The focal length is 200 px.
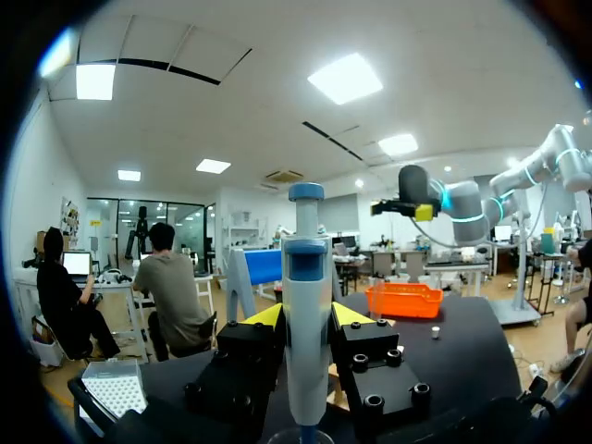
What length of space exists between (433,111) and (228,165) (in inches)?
143.49

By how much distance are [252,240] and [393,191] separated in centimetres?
421.4

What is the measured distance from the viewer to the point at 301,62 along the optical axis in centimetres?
130.5

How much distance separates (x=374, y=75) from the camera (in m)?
1.358

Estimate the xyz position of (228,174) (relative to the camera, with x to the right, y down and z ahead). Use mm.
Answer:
(-1739, -1285, 4058)

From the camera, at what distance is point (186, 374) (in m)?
0.277

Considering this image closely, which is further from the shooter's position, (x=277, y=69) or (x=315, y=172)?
(x=315, y=172)

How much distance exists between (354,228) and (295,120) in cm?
429.0

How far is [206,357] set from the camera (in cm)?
36.6

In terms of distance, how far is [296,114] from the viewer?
2.182m

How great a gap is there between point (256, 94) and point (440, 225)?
4.984m

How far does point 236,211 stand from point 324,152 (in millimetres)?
2829

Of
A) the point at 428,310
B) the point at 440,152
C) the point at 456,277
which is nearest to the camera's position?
the point at 428,310

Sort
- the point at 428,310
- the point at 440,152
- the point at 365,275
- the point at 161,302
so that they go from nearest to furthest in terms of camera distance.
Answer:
the point at 428,310, the point at 161,302, the point at 440,152, the point at 365,275

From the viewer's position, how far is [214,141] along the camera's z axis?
259.4 cm

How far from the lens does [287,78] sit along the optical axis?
4.992 ft

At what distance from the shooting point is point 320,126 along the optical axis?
2482 millimetres

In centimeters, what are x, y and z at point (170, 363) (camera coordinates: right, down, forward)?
(-31.2, 30.7, 29.5)

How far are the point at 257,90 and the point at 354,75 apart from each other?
101.6 cm

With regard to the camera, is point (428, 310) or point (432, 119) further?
point (432, 119)

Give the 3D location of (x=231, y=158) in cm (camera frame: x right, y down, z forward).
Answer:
(-137.1, -135.7, 330.8)

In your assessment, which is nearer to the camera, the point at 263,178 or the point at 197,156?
the point at 197,156

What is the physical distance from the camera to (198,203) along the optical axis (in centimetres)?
546.5
